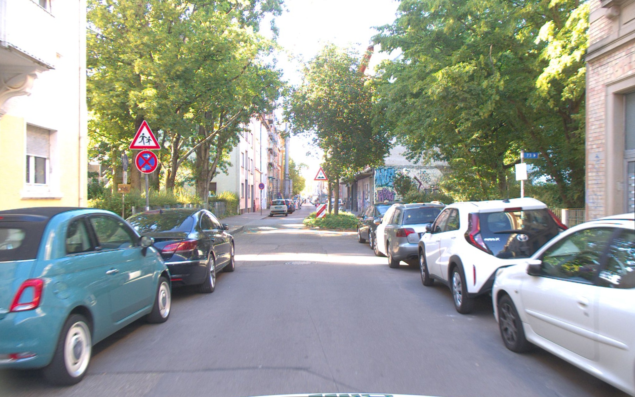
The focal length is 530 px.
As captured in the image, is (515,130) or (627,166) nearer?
(627,166)

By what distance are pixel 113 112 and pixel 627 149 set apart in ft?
46.9

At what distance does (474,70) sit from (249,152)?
1704 inches

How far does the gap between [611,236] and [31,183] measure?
12.0 m

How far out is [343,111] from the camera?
1107 inches

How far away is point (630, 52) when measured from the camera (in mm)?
9711

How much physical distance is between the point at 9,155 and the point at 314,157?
23.8 meters

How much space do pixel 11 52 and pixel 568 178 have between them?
1526cm

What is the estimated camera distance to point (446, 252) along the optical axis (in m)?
8.43

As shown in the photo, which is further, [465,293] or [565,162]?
[565,162]

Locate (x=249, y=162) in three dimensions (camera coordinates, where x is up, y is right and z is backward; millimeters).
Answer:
(3354, -7845, -57244)

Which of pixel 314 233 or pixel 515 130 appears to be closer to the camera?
pixel 515 130

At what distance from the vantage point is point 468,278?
7.22 m

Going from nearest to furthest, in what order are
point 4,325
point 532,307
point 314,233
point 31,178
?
point 4,325, point 532,307, point 31,178, point 314,233

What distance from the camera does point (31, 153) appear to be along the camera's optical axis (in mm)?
12189

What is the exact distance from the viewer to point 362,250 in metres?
16.7

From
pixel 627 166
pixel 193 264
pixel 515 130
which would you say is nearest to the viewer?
pixel 193 264

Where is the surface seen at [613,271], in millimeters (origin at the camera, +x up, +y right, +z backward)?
(-545, 2196, -4025)

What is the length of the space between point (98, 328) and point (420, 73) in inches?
542

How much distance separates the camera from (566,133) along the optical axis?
17.7 m

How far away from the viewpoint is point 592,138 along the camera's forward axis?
11.0 meters

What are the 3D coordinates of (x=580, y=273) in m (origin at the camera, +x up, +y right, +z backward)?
(-0.62, 2.17, -4.49)

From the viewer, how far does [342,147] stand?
29225mm
